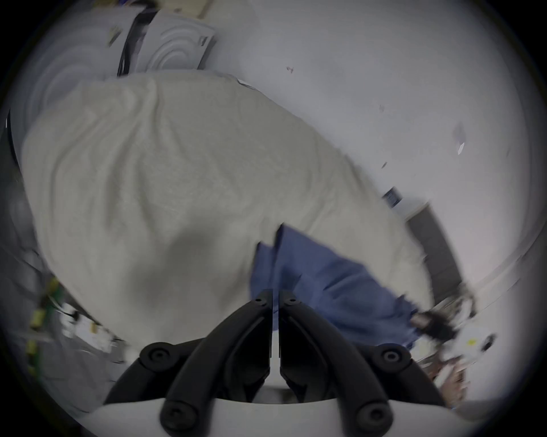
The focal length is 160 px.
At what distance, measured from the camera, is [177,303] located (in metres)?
0.131

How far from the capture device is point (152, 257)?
0.139 m

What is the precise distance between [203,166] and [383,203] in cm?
102.2

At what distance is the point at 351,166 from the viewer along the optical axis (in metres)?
0.864

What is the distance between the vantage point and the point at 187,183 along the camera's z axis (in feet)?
0.675

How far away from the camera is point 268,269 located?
0.206 meters

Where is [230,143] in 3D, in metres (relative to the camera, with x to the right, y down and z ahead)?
(-0.091, -0.161, 0.312)

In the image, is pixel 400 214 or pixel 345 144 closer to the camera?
pixel 345 144

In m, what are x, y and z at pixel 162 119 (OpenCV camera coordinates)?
(-0.229, -0.205, 0.241)

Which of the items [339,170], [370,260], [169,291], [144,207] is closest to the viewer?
[169,291]

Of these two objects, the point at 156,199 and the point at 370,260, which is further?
the point at 370,260

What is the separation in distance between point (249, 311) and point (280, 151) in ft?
1.335

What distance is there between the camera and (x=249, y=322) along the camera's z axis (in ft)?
0.223

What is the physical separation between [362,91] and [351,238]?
3.447ft

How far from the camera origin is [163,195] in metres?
0.177

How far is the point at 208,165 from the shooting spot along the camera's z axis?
24.6 centimetres

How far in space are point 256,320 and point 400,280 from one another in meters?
0.670

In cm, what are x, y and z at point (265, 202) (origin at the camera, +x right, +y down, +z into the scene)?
(-1.4, -2.7, 27.3)

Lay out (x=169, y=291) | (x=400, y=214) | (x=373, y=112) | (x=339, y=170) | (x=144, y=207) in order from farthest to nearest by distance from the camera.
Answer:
(x=400, y=214) > (x=373, y=112) > (x=339, y=170) > (x=144, y=207) > (x=169, y=291)

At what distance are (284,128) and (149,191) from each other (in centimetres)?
54.5

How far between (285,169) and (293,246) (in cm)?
20.3

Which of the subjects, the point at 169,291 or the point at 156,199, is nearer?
the point at 169,291

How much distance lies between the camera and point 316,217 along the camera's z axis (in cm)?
33.5
